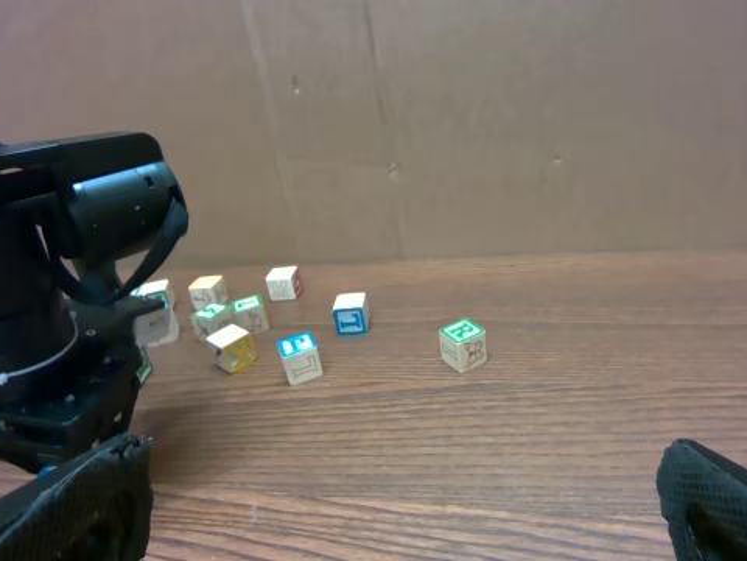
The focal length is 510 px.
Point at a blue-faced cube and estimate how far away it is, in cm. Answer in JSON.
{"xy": [352, 317], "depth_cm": 49.0}
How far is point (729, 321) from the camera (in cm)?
44.2
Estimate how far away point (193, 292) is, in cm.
57.4
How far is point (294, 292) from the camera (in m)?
0.581
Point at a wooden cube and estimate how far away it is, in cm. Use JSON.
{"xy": [231, 342], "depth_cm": 45.5}
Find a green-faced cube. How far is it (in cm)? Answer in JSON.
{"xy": [459, 335], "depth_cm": 41.8}
